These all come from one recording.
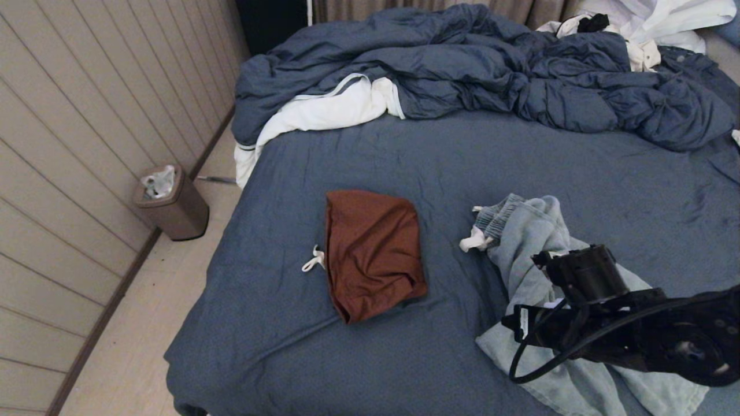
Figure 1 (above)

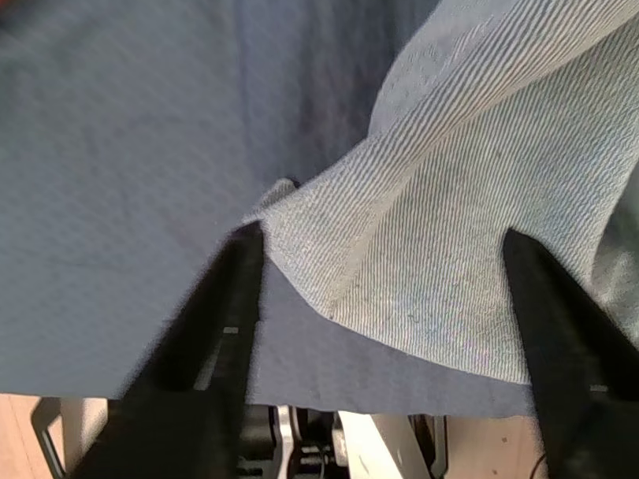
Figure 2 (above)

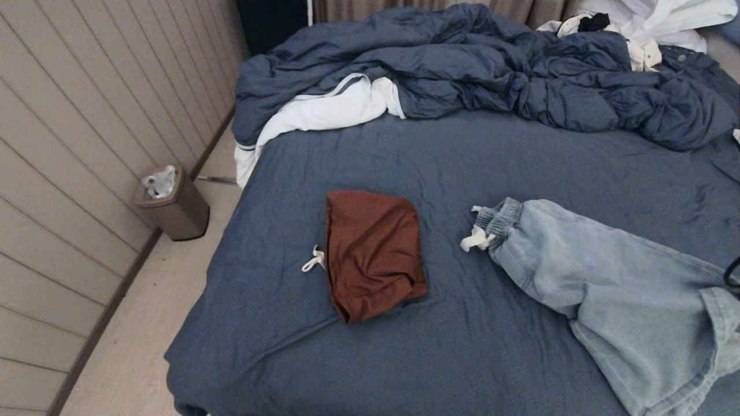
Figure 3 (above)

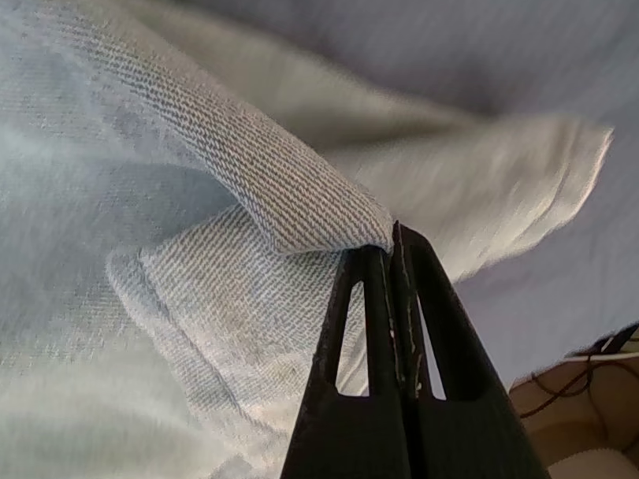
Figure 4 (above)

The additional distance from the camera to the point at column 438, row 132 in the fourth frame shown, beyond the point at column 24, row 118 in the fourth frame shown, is 72 mm.
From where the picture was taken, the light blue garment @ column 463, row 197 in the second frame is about 173 mm away.
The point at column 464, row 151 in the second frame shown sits 167 mm from the camera.
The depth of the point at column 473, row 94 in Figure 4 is 257 mm.
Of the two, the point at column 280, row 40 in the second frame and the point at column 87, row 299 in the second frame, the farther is the point at column 87, row 299 in the second frame.
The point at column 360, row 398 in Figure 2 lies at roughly 271 mm from the camera.
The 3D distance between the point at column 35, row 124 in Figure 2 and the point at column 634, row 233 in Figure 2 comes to 247 mm.
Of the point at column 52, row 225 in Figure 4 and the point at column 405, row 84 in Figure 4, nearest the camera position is the point at column 52, row 225 in Figure 4.
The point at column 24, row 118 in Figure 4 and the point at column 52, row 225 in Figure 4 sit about 45 mm from each other.
